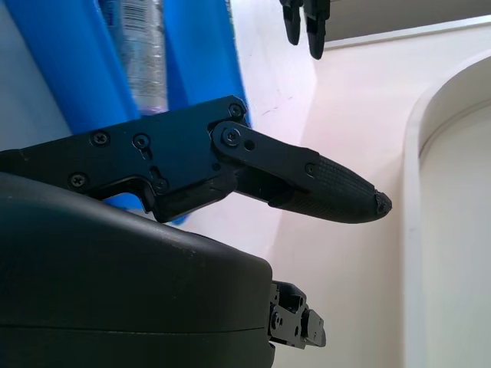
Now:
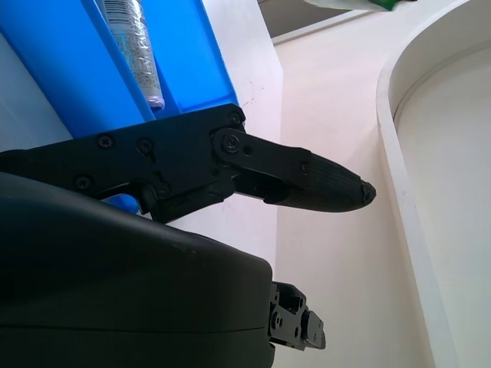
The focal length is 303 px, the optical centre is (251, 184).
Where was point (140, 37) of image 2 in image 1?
[153, 46]
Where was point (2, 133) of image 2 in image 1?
[2, 125]
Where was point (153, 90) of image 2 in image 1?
[157, 100]
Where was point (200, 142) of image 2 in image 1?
moved
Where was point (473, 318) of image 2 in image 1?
out of view
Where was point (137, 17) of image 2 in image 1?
[154, 25]
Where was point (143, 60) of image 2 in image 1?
[153, 69]
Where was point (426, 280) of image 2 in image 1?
[415, 332]
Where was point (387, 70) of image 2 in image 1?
[422, 101]
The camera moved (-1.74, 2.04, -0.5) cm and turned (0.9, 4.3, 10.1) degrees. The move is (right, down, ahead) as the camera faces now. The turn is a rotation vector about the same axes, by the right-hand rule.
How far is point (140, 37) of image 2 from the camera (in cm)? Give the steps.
In image 1: (153, 46)
Lens distortion: small
Without the rotation = (153, 46) rotated by (-0.9, -4.3, -10.1) degrees = (105, 69)
Parallax in x = 105 - 140 = -35 px
Pixels from centre = 105 - 251 = -146 px
Depth = (focal length × move right - pixels from centre × move ahead) / parallax = (303 × (-1.74) - (-146) × (-0.5)) / (-35) = (-527.22 - 73) / (-35) = -600.22 / (-35) = 17.1 cm
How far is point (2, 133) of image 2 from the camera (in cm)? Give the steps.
In image 1: (2, 125)
Lens distortion: small
Without the rotation = (2, 125) rotated by (-0.9, -4.3, -10.1) degrees = (-45, 176)
Parallax in x = -45 - 2 = -47 px
Pixels from centre = -45 - 251 = -296 px
Depth = (focal length × move right - pixels from centre × move ahead) / parallax = (303 × (-1.74) - (-296) × (-0.5)) / (-47) = (-527.22 - 148) / (-47) = -675.22 / (-47) = 14.4 cm
